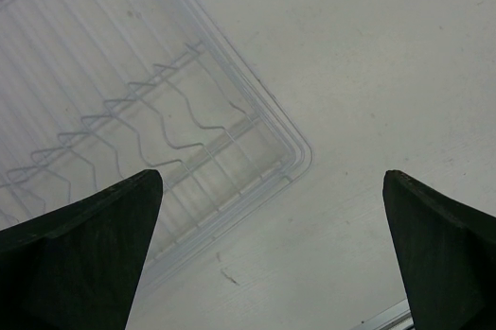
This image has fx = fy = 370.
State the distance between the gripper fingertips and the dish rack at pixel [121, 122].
Around 34.6 cm.
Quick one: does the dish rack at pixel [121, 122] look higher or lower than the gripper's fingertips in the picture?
Higher.
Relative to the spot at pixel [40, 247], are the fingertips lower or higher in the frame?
Higher.
